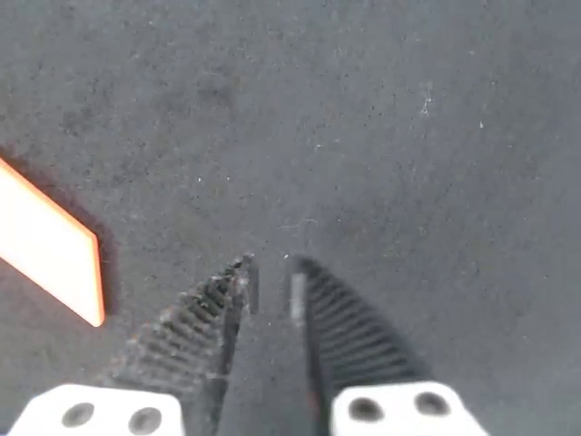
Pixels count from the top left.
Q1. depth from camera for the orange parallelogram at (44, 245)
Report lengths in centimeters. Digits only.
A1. 15.0

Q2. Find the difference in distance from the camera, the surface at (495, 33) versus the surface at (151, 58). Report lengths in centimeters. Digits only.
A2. 2.6

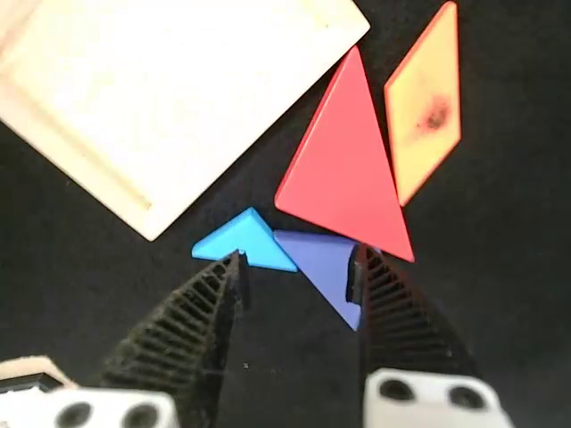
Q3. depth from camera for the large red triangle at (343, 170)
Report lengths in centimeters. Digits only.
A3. 16.4

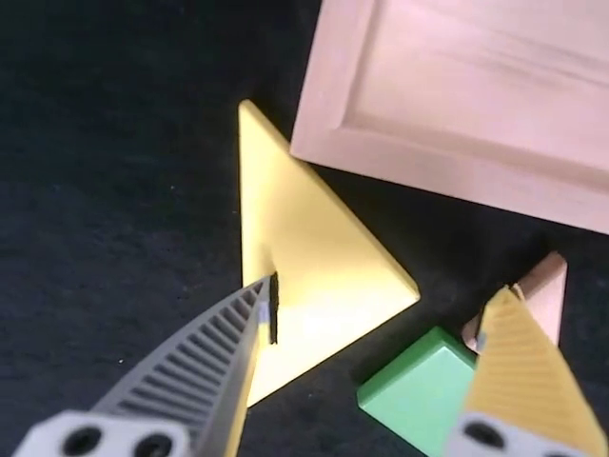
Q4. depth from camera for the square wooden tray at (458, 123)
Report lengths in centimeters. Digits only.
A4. 10.5

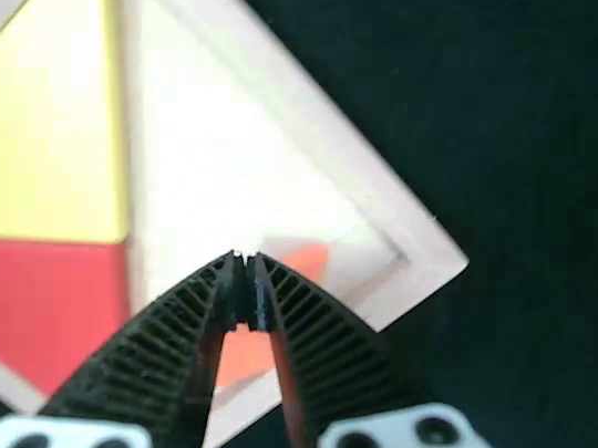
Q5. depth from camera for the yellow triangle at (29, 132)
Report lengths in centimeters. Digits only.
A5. 11.4

